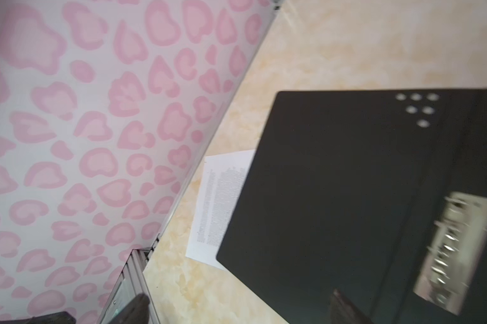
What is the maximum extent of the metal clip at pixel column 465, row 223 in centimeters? 10.0 cm.
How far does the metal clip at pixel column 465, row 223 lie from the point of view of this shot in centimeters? 19.5 cm.
